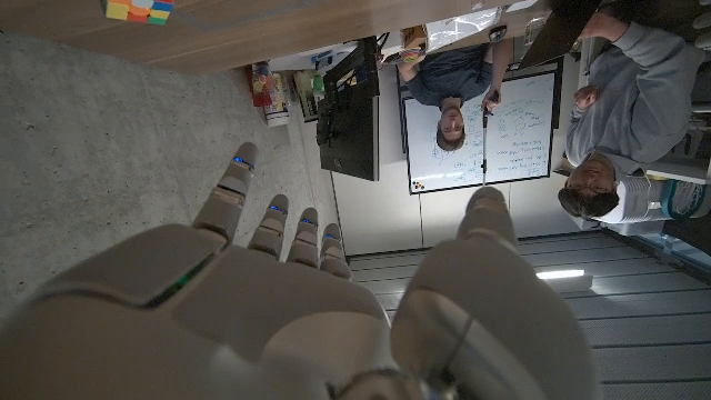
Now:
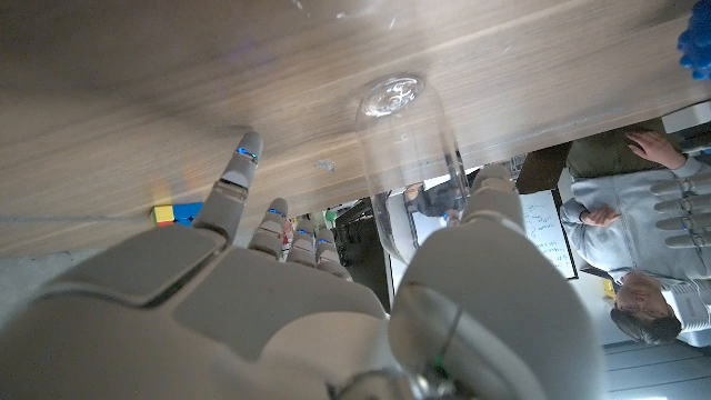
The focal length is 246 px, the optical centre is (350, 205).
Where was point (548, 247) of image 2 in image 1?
[532, 145]
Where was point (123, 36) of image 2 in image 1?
out of view
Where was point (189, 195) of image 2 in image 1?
out of view
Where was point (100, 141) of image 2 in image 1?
out of view
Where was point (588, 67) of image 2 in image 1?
out of view
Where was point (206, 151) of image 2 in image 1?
out of view
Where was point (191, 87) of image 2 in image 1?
out of view
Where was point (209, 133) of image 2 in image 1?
out of view
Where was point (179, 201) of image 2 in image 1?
out of view
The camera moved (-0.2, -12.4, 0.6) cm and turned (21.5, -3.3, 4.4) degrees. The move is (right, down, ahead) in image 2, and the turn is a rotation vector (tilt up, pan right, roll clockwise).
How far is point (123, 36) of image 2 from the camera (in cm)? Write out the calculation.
Match in image 1: out of view, so can't triangulate
Depth by eye ≈ 8.7 cm
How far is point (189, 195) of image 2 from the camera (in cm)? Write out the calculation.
Match in image 1: out of view, so can't triangulate
Depth by eye ≈ 28.8 cm
